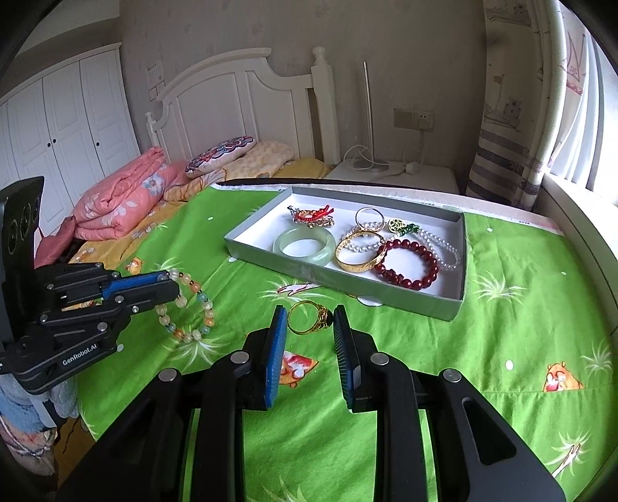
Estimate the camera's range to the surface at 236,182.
571 millimeters
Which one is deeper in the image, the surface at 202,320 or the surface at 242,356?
the surface at 202,320
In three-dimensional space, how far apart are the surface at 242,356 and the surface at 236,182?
565 millimeters
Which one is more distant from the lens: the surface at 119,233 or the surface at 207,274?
the surface at 119,233
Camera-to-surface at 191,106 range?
1168 millimeters
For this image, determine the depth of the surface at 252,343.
91 millimeters
